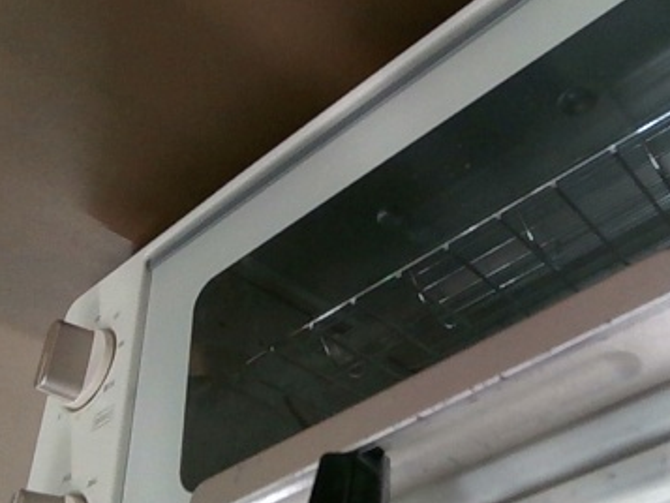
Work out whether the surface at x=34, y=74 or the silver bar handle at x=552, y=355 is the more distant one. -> The surface at x=34, y=74.
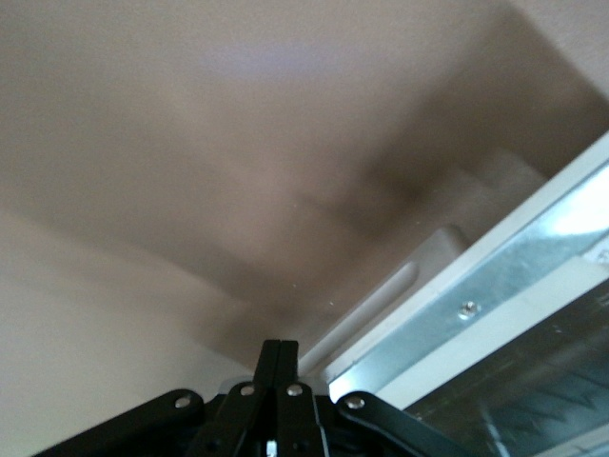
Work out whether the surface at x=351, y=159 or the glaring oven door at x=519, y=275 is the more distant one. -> The surface at x=351, y=159.
